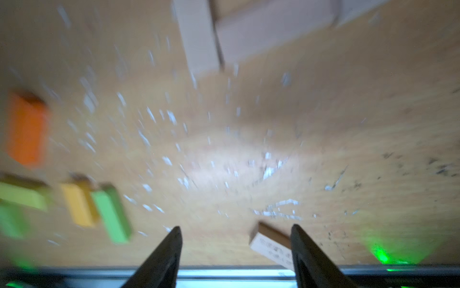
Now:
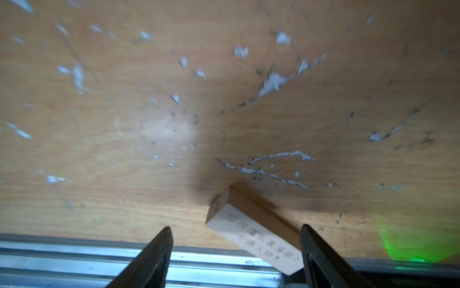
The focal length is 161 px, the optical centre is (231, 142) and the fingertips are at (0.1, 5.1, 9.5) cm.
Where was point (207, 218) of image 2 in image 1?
[249, 243]
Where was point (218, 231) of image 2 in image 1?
[257, 251]
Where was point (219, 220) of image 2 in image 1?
[255, 243]
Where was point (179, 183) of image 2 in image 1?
[232, 224]
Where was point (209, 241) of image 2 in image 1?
[253, 260]
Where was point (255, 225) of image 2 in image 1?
[276, 244]
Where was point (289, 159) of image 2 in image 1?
[286, 203]
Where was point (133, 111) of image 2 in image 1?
[208, 192]
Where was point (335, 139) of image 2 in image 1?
[307, 191]
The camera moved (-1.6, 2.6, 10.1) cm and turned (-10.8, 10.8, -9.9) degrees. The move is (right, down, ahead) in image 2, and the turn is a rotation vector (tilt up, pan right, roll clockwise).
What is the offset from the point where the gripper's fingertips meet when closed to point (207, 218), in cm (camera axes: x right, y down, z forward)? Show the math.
In image 1: (249, 243)
Lens distortion: small, but non-square pixels can throw off triangulation
Depth by eye ≈ 10.7 cm
Right of the camera ≈ -1.6 cm
Down from the camera ≈ 4.7 cm
Offset = (right, down, depth) - fingertips = (-1.6, 4.7, 10.7) - (0.1, 5.1, 9.5) = (-1.7, -0.4, 1.2) cm
Is that point where the fingertips would close? maybe
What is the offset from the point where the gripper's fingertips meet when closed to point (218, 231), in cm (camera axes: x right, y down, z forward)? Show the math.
In image 1: (257, 251)
Lens distortion: small, but non-square pixels can throw off triangulation
Depth by eye ≈ 10.5 cm
Right of the camera ≈ -0.8 cm
Down from the camera ≈ 5.4 cm
Offset = (right, down, depth) - fingertips = (-0.8, 5.4, 10.5) - (0.1, 5.1, 9.5) = (-0.9, 0.3, 1.0) cm
Is that point where the fingertips would close? maybe
